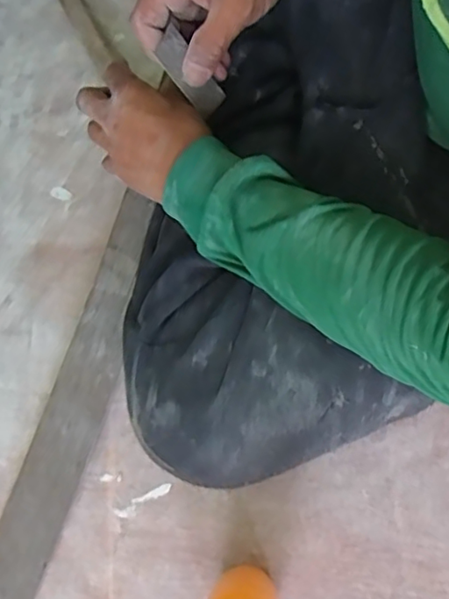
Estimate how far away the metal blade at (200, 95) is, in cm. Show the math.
Opposite edges: (163, 32), (214, 111)
Actual span ≈ 7.5 cm
Span in pixels = sqrt((214 - 163)^2 + (111 - 32)^2) = 94 px
Focal length ≈ 580 px
Distance from the camera = focal length * actual span / span in pixels = 580 * 7.5 / 94 = 46.3 cm
